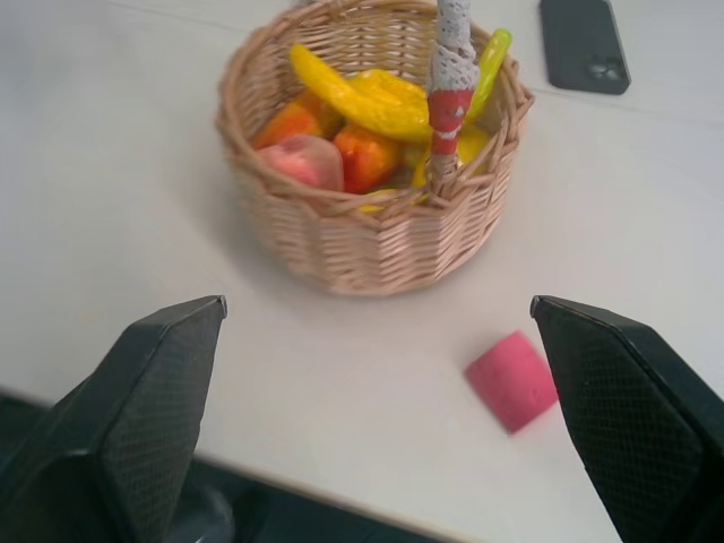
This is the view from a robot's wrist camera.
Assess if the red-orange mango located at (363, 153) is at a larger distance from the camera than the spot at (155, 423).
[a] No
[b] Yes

b

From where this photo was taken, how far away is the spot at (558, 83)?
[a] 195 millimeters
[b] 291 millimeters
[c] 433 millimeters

c

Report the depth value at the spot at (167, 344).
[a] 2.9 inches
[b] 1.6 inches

a

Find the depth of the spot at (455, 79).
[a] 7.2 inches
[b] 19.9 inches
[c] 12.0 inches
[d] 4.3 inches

a

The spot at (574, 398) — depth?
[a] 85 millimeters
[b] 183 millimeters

a

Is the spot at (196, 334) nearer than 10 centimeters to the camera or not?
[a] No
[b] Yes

b

